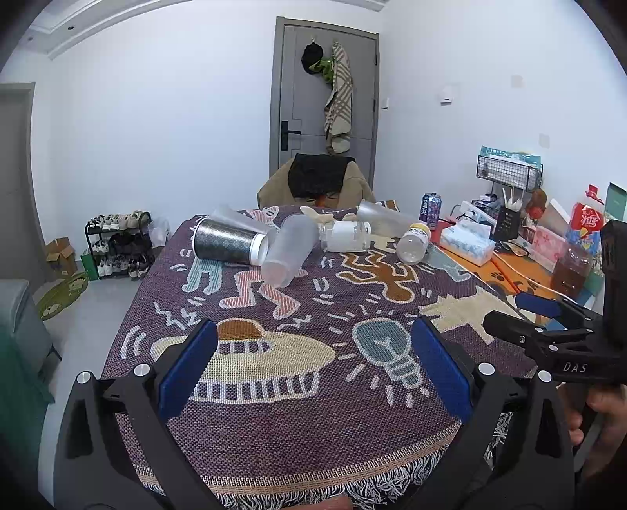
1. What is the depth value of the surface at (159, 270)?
385 mm
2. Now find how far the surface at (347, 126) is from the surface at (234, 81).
929 mm
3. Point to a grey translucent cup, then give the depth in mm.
(382, 217), 610 mm
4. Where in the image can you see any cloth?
(313, 412)
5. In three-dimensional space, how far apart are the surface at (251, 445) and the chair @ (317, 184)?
1108 mm
